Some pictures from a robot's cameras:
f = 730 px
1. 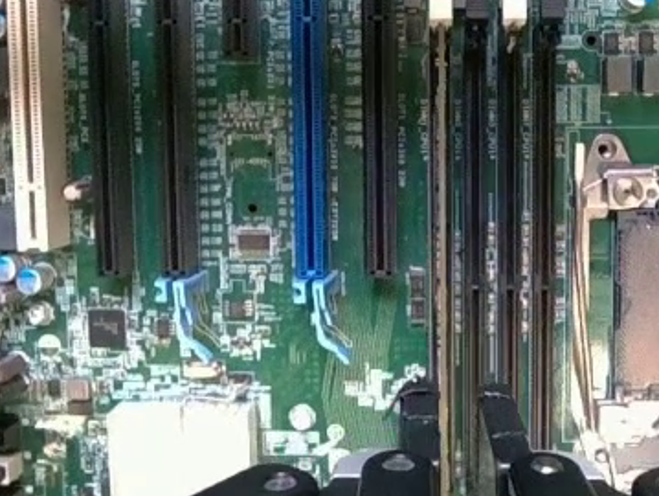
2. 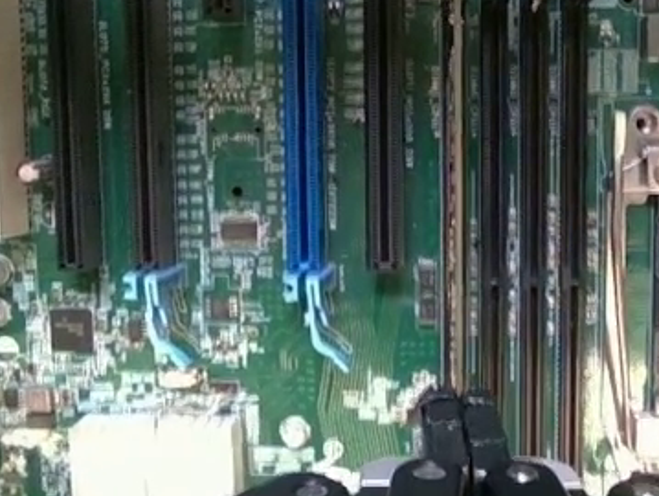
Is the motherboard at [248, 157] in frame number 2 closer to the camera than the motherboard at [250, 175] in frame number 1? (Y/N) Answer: Y
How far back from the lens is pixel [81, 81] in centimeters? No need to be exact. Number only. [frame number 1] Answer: 22
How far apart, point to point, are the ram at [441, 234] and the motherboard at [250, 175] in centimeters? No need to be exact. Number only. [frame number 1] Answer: 6
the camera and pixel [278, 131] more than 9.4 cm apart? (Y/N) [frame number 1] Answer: Y
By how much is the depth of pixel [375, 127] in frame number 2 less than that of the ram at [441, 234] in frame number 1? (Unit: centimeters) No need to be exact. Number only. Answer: 3
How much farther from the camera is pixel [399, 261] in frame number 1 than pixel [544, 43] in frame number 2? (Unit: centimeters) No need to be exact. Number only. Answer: 5
